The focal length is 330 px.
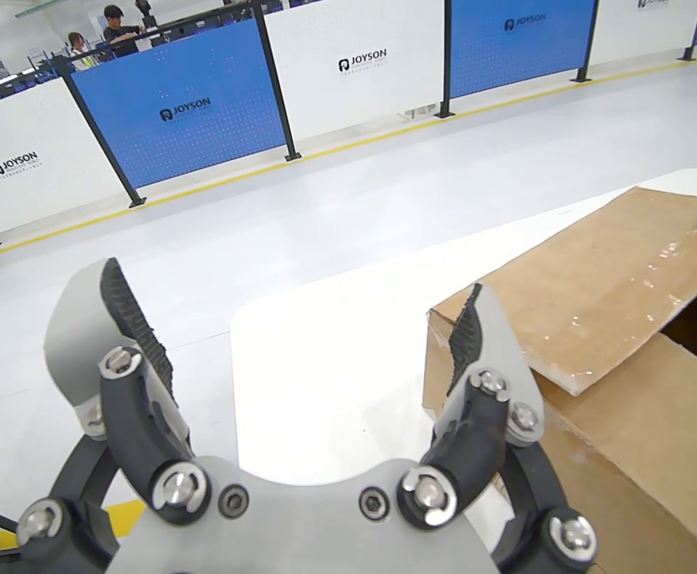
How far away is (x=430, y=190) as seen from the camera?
2102mm

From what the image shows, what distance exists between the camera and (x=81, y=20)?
4076mm

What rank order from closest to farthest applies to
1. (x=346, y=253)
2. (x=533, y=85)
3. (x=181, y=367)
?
(x=181, y=367) < (x=346, y=253) < (x=533, y=85)

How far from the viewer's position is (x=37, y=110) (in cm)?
199.7

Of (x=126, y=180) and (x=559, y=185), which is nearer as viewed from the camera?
(x=559, y=185)

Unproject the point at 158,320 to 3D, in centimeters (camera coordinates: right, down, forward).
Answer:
(-95.3, 17.1, 156.7)

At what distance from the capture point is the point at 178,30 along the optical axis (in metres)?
2.27

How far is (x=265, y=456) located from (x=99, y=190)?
3.07m

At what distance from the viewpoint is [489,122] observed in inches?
108.44

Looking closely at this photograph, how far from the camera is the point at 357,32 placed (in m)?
2.40

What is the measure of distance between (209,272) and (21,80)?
7.012 ft

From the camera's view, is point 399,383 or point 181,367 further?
point 181,367

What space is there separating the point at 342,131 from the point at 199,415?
264.1 centimetres

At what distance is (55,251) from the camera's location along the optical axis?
217.5 cm

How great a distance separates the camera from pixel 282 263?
1.77 meters

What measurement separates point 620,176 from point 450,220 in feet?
3.27

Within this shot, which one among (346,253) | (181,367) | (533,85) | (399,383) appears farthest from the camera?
(533,85)

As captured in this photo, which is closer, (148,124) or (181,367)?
(181,367)

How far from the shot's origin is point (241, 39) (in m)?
2.19

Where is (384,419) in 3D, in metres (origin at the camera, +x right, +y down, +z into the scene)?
(0.039, 0.148, 0.388)

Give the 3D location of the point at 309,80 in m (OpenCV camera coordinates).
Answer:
(-0.297, -1.619, 2.502)

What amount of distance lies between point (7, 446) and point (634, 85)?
498.3 cm

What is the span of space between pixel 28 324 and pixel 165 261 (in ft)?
2.79
